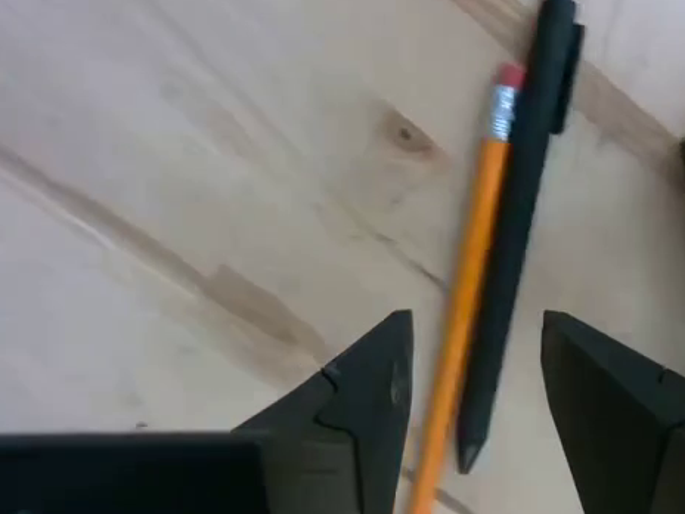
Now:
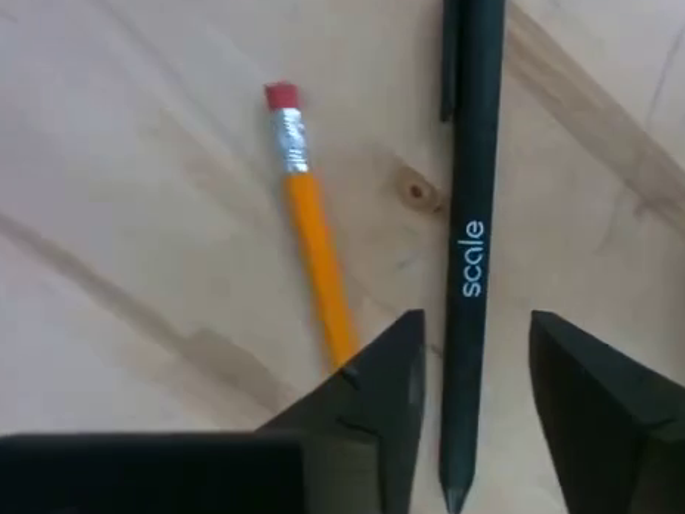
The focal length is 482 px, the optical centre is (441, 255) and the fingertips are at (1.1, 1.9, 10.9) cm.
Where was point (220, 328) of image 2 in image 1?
[239, 266]
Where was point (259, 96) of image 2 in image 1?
[260, 49]
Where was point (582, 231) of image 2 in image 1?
[552, 162]
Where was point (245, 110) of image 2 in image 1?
[248, 62]
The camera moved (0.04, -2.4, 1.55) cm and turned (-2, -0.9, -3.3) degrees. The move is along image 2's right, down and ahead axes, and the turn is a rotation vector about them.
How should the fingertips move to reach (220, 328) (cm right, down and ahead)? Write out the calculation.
In image 1: (239, 266)
Lens distortion: small
Corrected for the turn = (239, 266) rotated by (2, 0.9, 3.3) degrees = (248, 238)
Parallax in y = 238 - 328 = -90 px
Pixels from centre = 238 - 255 = -17 px
Depth = (focal length * move down - pixels from centre * move ahead) / parallax = (482 * (-2.4) - (-17) * 1.55) / (-90) = (-1156.8 - (-26.35)) / (-90) = -1130.45 / (-90) = 12.6 cm
Right of the camera = (x - centre x) * depth / focal length = (220 - 441) * 12.6 / 482 = -5.8 cm
Down from the camera = (y - centre y) * depth / focal length = (328 - 255) * 12.6 / 482 = 1.9 cm
Offset = (right, down, depth) - fingertips = (-5.8, 1.9, 12.6) - (1.1, 1.9, 10.9) = (-6.9, 0.0, 1.7) cm
Between the fingers? no
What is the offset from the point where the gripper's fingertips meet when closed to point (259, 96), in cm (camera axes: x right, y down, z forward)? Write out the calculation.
In image 1: (260, 49)
Lens distortion: small
Corrected for the turn = (260, 49) rotated by (2, 0.9, 3.3) degrees = (278, 20)
Parallax in y = 20 - 96 = -76 px
Pixels from centre = 20 - 255 = -235 px
Depth = (focal length * move down - pixels from centre * move ahead) / parallax = (482 * (-2.4) - (-235) * 1.55) / (-76) = (-1156.8 - (-364.25)) / (-76) = -792.55 / (-76) = 10.4 cm
Right of the camera = (x - centre x) * depth / focal length = (259 - 441) * 10.4 / 482 = -3.9 cm
Down from the camera = (y - centre y) * depth / focal length = (96 - 255) * 10.4 / 482 = -3.4 cm
Offset = (right, down, depth) - fingertips = (-3.9, -3.4, 10.4) - (1.1, 1.9, 10.9) = (-5.0, -5.3, -0.5) cm
Between the fingers? no
